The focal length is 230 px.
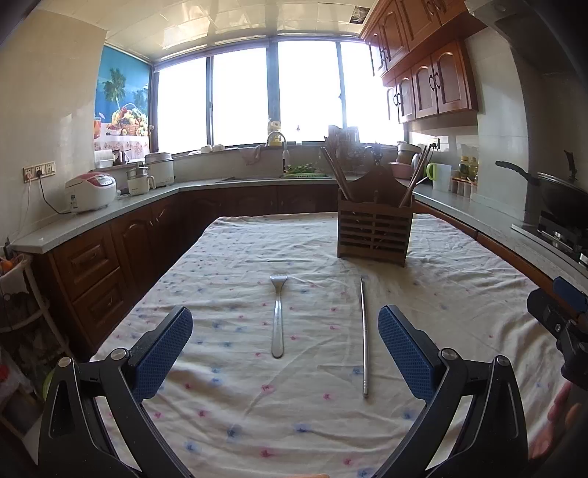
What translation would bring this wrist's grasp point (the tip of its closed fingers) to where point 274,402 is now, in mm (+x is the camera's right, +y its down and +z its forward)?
(-7, 108, 35)

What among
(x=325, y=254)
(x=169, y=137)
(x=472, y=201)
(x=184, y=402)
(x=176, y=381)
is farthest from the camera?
(x=169, y=137)

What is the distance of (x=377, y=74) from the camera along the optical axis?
1431 mm

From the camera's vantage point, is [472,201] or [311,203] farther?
[311,203]

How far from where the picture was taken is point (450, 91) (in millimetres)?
750

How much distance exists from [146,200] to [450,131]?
2052mm

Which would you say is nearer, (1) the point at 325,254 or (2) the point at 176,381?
(2) the point at 176,381

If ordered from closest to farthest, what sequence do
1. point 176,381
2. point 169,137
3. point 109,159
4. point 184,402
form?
point 184,402, point 176,381, point 109,159, point 169,137

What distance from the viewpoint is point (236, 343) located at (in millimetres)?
239

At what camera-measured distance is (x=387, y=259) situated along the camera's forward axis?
40.5 cm

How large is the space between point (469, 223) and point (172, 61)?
2827 mm

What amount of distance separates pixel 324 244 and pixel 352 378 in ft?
1.14

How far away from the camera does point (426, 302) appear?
28.1cm

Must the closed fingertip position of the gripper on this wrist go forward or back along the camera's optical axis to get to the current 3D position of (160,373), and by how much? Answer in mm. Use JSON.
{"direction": "back", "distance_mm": 61}

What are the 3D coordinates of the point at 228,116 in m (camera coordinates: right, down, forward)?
(-0.534, -1.235, 1.951)

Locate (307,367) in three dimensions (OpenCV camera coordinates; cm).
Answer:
(2.4, 12.8, 20.5)

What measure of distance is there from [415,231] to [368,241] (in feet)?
0.88

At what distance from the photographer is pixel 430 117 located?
1081 mm

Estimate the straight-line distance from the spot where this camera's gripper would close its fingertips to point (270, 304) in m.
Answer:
0.19

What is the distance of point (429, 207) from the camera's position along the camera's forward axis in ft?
2.67

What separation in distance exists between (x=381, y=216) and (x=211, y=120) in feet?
7.03

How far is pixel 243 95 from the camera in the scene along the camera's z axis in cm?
187.0

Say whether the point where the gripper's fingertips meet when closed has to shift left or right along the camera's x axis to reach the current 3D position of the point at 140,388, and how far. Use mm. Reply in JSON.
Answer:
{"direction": "left", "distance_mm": 50}

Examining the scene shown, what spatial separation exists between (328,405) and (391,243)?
0.32m

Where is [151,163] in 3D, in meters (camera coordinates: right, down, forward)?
(-1.085, -0.648, 1.572)

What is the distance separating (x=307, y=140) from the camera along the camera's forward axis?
1.96m

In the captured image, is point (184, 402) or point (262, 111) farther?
point (262, 111)
